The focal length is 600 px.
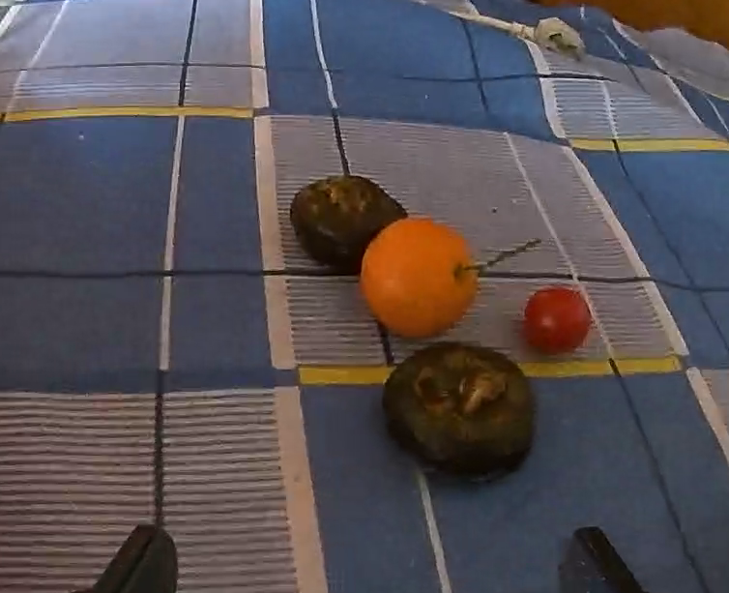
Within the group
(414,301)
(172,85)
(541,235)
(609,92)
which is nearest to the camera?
(414,301)

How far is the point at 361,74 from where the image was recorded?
1.080 feet

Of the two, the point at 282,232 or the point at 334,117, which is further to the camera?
the point at 334,117

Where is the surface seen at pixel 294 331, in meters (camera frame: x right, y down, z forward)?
(-0.024, 0.012, 0.206)

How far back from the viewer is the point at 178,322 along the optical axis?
0.653ft

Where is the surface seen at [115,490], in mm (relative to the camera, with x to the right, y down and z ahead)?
(-72, 54, 154)

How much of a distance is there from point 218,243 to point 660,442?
7.40 inches

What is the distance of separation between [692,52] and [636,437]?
48.8 centimetres

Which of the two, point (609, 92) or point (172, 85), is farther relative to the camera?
point (609, 92)

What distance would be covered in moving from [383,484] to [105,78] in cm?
25.5

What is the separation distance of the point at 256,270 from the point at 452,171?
0.117m

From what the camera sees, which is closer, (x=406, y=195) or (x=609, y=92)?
(x=406, y=195)

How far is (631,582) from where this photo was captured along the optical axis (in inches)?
3.31

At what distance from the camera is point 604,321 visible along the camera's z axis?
0.788ft

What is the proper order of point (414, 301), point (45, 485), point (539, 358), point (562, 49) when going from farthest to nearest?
point (562, 49), point (539, 358), point (414, 301), point (45, 485)

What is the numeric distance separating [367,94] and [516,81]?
0.314 feet

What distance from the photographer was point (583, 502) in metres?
0.181

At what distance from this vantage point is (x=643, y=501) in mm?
184

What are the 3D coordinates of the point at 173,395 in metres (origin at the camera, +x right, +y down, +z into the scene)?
(-0.061, 0.030, 0.180)

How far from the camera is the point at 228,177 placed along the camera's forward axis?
254mm

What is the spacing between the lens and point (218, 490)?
0.530 feet

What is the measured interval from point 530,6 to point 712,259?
1.005 feet

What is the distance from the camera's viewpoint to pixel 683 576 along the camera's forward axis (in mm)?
166
